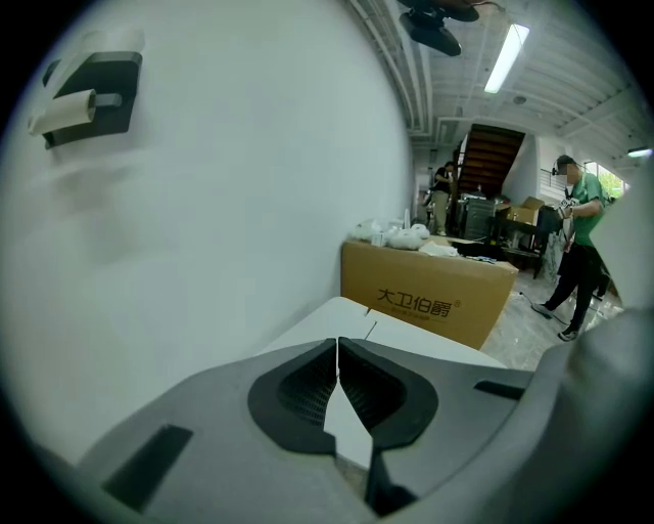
Tell me the distance from the viewpoint to the point at (x=297, y=125). Answer in centimetres. A rough figure will do. Number only.
40
How do the point at (x=313, y=367) and the point at (x=296, y=252) compare, which is closer to the camera?
point at (x=313, y=367)
If I drew a straight line from the point at (x=452, y=286) to the point at (x=313, y=367), how long would it be in centimetres? A rough figure will do. Number only.
69
Need the farther of the point at (x=417, y=284) and the point at (x=209, y=206) from the camera.
point at (x=417, y=284)
What's the distance to the point at (x=452, y=286) from the camera position in centimetres? A rough figure will do. Number only.
53
the depth at the point at (x=463, y=310) in centimetres? A rough figure will do. Number only.
53
